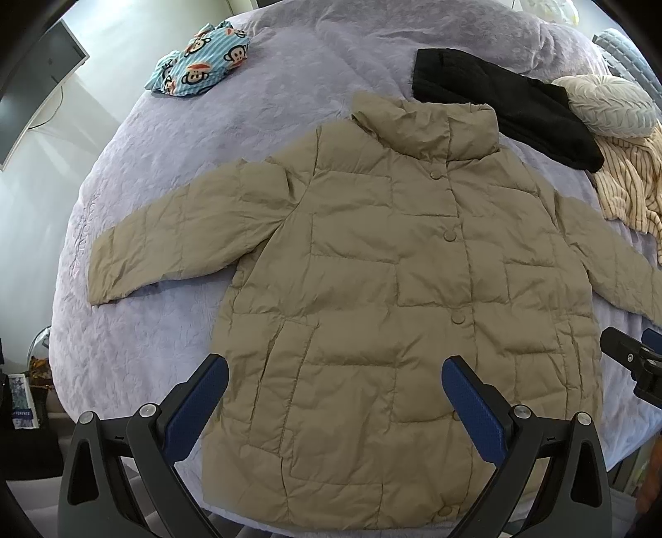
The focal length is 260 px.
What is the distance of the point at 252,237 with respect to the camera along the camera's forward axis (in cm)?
30.2

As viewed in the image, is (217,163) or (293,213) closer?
(293,213)

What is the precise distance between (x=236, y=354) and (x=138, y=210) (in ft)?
1.146

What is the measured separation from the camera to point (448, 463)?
7.70 inches

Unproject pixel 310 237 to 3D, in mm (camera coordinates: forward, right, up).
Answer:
(293, -26, 51)

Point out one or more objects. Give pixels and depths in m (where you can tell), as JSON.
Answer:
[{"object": "lavender bed cover", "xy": [165, 165], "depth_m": 0.401}, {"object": "beige quilted puffer jacket", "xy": [372, 289], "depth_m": 0.277}, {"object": "blue monkey-print cloth", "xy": [198, 57]}]

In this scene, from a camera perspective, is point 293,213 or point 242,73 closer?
point 293,213

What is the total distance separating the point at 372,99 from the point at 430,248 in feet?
0.847

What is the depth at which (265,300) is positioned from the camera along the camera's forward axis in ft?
0.950

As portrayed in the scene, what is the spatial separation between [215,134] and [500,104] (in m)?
0.585

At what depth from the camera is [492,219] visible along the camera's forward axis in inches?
11.25

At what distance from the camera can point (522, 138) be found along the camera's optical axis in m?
0.356

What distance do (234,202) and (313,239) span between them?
0.125 meters

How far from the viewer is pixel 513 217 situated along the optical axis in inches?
11.19

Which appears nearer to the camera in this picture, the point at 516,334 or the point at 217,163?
the point at 516,334

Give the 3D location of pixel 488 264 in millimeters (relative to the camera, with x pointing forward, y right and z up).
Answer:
(271, 191, 21)

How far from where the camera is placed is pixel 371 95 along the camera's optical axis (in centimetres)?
33.1

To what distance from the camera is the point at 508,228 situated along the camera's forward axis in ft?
0.925
